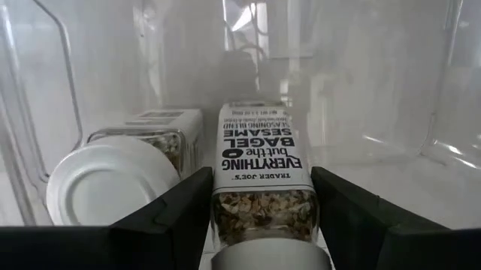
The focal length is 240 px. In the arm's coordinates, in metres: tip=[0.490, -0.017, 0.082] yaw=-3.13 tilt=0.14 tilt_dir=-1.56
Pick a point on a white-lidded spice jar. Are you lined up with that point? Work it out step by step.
White-lidded spice jar: at (264, 199)
Where the gripper would land: (264, 179)
Gap right in the image ~ -0.002 m
Gap up in the image ~ 0.003 m
Image right, in the arm's axes = (cos(yaw), sin(yaw)) = (cos(-3.13), sin(-3.13)) = (-1.000, -0.012)
Image up, in the arm's axes = (-sin(yaw), cos(yaw)) = (0.012, -1.000)
Move = gap right * image right + gap up * image up = -0.002 * (-1.000, -0.012) + 0.003 * (0.012, -1.000) = (0.002, -0.003) m
Target = tip + move = (0.490, -0.017) + (0.002, -0.003) = (0.492, -0.020) m
Distance to move = sqrt(0.002**2 + (-0.003)**2) = 0.004 m
Lined up (within 0.02 m)? 0.004 < 0.02, so yes
